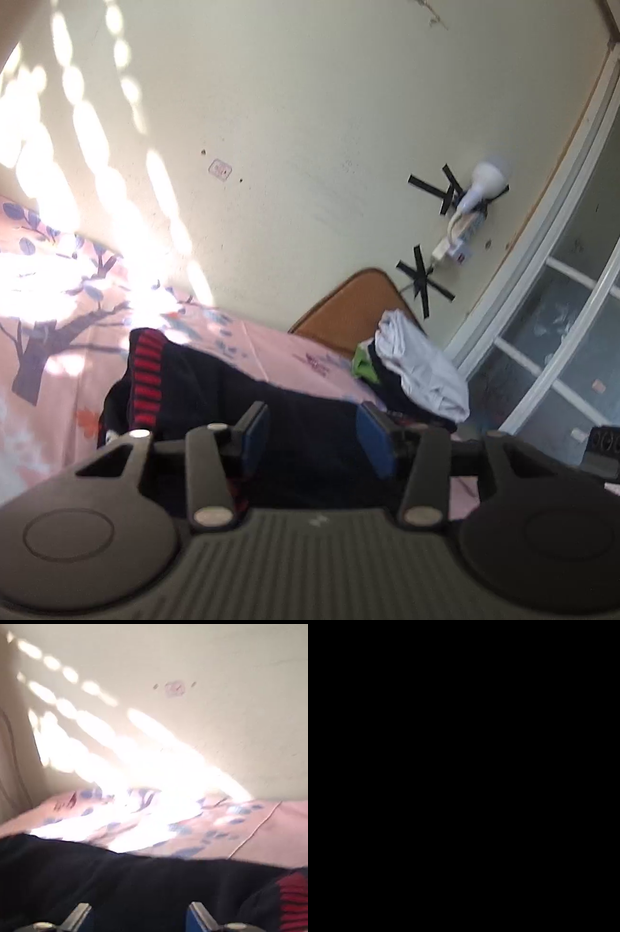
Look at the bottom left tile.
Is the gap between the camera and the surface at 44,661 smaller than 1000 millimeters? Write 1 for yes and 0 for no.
1
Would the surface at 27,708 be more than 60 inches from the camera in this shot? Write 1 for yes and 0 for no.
0
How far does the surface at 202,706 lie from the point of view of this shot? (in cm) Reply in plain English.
From the lens, the surface at 202,706 is about 61.2 centimeters away.
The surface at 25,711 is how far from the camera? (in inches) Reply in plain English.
The surface at 25,711 is at a depth of 34.4 inches.
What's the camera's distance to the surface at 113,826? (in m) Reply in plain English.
The z-distance from the camera to the surface at 113,826 is 0.631 meters.
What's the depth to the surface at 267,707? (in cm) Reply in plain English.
Measured from the camera, the surface at 267,707 is 54.7 centimeters away.
